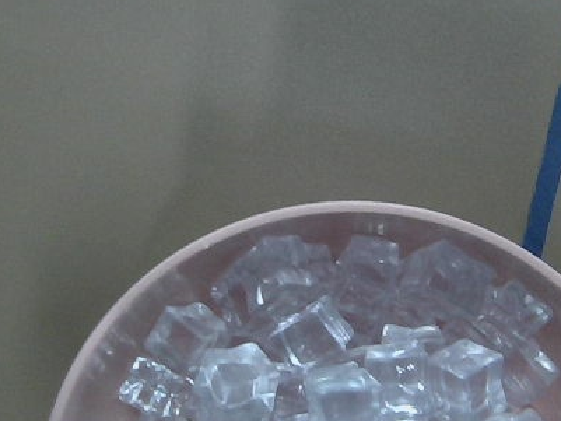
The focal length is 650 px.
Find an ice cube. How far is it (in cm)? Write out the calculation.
Position in the image: (235, 385)
Endpoints: (198, 415), (267, 359)
Size in pixels = sqrt((267 - 198)^2 + (415 - 359)^2) = 89 px
Actual size ≈ 3.4 cm
Distance = focal length * actual size / size in pixels = 650 * 3.4 / 89 = 24.8 cm
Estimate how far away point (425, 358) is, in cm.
24.1
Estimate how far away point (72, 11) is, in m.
0.30
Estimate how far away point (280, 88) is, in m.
0.30
